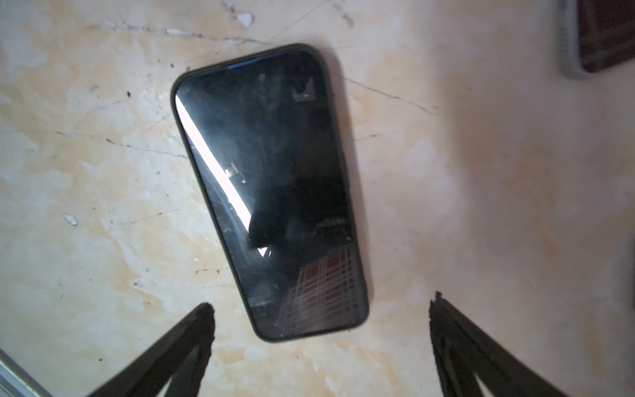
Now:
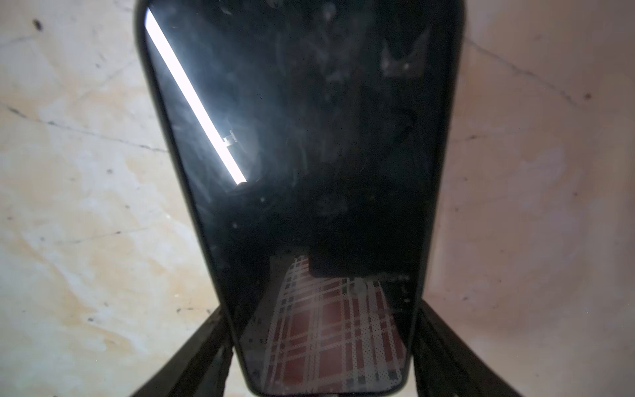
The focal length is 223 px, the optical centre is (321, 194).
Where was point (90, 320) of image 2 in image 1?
[135, 284]
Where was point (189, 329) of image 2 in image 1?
[204, 288]
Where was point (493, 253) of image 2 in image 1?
[407, 212]
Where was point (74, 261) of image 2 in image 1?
[129, 237]
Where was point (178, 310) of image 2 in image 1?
[196, 271]
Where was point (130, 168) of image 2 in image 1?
[171, 170]
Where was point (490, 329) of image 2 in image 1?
[422, 273]
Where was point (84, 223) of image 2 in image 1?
[139, 208]
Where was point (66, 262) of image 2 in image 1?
[125, 238]
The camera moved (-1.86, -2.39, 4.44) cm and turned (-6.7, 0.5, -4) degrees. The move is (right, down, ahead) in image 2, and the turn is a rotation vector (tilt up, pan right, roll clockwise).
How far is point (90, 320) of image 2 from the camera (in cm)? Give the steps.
Same point in image 1: (135, 284)
Lens distortion: small, but non-square pixels can throw off triangulation
Depth ≈ 9.8 cm
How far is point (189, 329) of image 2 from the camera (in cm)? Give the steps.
Same point in image 1: (204, 288)
Lens distortion: small, but non-square pixels can throw off triangulation
Depth ≈ 10.1 cm
